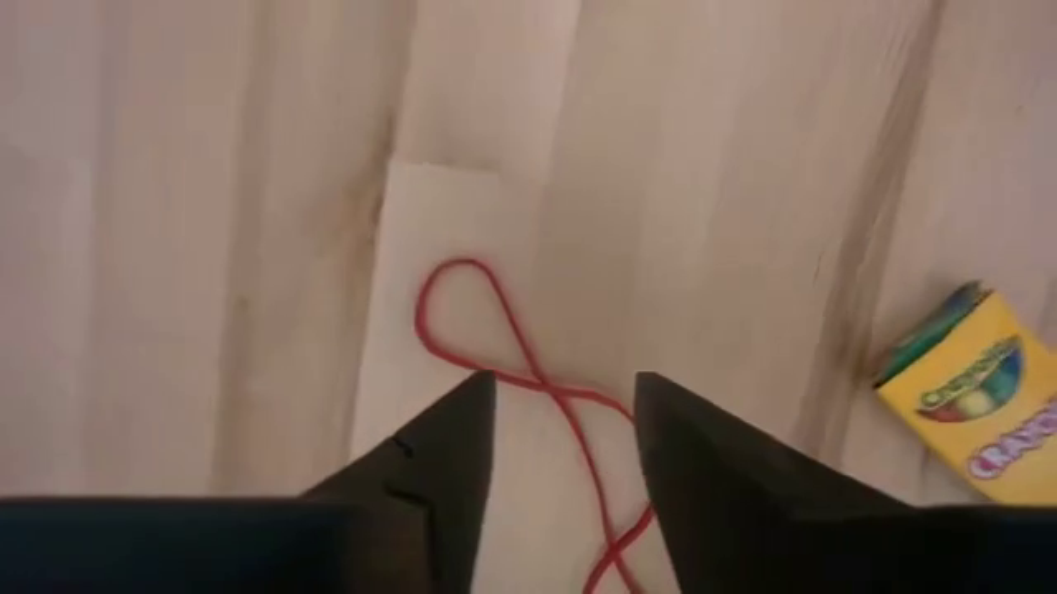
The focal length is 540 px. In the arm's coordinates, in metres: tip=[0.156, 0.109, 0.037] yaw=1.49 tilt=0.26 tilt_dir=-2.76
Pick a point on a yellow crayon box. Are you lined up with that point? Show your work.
Yellow crayon box: pixel (966, 380)
Going straight down, the gripper lands at: (579, 342)
Offset right in the image ≈ 0.099 m
Offset up in the image ≈ -0.005 m
Image right, in the arm's axes = (cos(yaw), sin(yaw)) = (cos(1.49), sin(1.49)) = (0.081, 0.997)
Image up, in the arm's axes = (-sin(yaw), cos(yaw)) = (-0.997, 0.081)
Move = offset right · image right + offset up · image up = 0.099 · (0.081, 0.997) + (-0.005) · (-0.997, 0.081) = (0.013, 0.098) m
Target = tip + move = (0.156, 0.109) + (0.013, 0.098) = (0.169, 0.207) m
Length of the move = √(0.013² + 0.098²) = 0.099 m
Lined up (within 0.02 m)? 0.099 ≥ 0.02, so no
